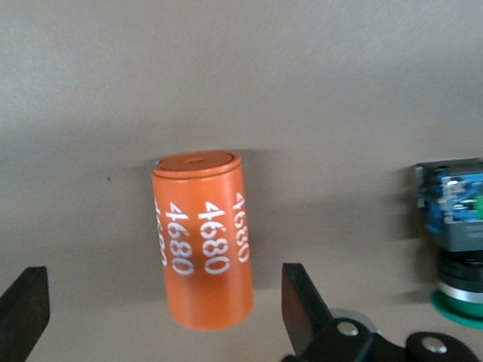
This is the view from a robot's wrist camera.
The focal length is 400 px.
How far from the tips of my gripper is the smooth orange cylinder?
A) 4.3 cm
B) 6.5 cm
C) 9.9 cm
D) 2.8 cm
D)
